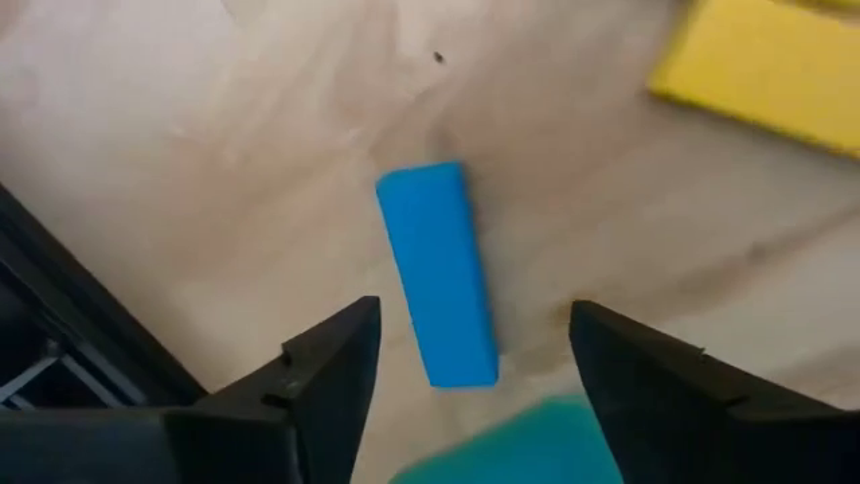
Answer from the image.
- Straight-line distance, gripper fingertips to the yellow block at [762, 61], in centimetres? Leave out the unit.
= 9.2
- Estimate the straight-line distance from the gripper tips to the blue block at [422, 195]. I need it in centimetres. Leave out the unit.
= 4.0
